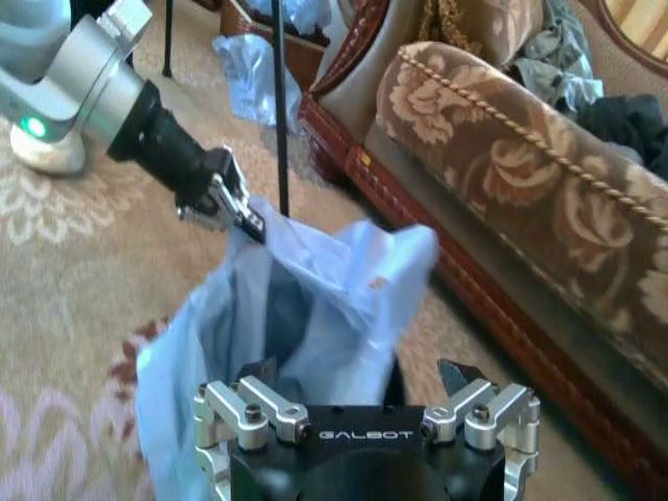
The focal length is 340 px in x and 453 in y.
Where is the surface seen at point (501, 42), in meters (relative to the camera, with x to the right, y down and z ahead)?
(0.463, -0.456, 0.949)

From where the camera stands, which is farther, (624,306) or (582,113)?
(582,113)

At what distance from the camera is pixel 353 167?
42.23 inches

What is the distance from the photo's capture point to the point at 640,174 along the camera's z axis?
2.144 feet

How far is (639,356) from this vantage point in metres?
0.624

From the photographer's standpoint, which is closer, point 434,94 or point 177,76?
point 434,94

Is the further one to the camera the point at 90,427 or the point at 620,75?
the point at 620,75

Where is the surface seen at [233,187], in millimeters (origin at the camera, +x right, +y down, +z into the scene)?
(-110, -56, 360)

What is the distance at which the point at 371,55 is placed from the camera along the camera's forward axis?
984 millimetres

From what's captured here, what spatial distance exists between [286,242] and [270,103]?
3.552ft

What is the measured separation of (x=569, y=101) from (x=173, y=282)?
46.71 inches

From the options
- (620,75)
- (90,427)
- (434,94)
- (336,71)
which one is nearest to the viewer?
(90,427)

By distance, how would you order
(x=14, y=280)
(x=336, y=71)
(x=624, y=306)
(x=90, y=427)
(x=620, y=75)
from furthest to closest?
(x=620, y=75), (x=336, y=71), (x=624, y=306), (x=14, y=280), (x=90, y=427)

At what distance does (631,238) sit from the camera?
62.3cm

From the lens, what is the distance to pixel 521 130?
0.724 meters

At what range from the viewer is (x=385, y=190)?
1015mm

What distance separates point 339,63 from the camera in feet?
3.446

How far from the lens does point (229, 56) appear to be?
135.8 cm

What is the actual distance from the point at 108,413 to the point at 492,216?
2.498 feet

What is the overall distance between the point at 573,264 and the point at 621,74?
1049 mm

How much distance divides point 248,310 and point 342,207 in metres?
0.825

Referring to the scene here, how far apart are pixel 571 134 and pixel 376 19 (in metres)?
0.554

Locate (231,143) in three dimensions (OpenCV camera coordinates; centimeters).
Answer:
(-33.5, -27.1, 107.0)
